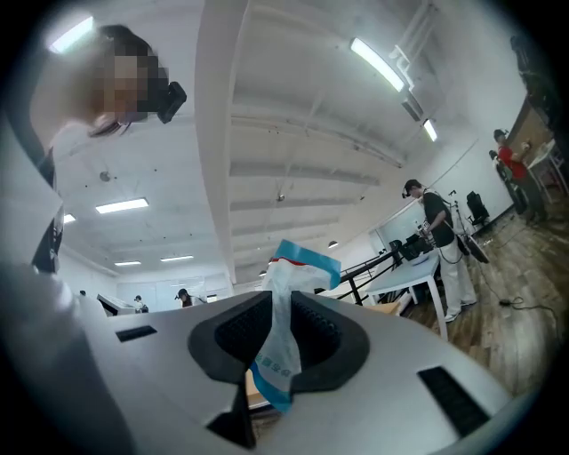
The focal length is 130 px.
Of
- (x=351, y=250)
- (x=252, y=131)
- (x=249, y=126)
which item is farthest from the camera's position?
(x=351, y=250)

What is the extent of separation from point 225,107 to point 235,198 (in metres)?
3.325

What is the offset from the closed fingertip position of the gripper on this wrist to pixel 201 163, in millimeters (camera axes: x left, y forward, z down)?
(703, 907, -598)

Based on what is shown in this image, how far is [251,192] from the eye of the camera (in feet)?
12.573

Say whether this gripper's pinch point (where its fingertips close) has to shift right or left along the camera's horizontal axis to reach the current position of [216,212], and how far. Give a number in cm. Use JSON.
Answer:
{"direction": "left", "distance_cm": 86.0}

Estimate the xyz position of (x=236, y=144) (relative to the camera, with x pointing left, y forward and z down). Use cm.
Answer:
(91.9, 234.6, -161.7)

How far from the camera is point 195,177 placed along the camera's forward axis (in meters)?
2.750

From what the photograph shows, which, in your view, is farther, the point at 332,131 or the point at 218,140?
the point at 332,131

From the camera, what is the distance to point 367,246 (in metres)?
6.038

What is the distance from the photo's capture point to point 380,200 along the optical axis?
5.162 meters

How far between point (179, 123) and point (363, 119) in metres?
3.633

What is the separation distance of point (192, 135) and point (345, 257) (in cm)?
838.5

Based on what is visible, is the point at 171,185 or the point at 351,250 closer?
the point at 171,185

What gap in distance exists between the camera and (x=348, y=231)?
6813 mm

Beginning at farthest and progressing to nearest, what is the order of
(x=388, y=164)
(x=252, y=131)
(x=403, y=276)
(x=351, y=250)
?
(x=351, y=250) → (x=388, y=164) → (x=252, y=131) → (x=403, y=276)

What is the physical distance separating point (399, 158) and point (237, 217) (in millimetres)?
6128

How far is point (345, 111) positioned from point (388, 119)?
4.598ft

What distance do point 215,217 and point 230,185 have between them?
192.3 cm

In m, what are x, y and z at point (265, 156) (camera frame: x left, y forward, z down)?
(0.389, 2.834, -1.568)

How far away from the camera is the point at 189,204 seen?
3423mm

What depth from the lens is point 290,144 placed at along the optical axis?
105.78 inches

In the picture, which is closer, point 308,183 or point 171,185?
point 171,185

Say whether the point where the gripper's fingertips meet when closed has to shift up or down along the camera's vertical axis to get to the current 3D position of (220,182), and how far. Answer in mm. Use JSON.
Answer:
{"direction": "up", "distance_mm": 500}

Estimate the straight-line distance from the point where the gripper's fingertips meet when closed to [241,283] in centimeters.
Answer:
907.4

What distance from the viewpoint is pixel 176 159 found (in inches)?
85.53

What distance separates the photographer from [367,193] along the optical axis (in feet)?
18.545

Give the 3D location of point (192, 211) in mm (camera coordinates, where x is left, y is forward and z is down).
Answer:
(2791, 3714, -441)
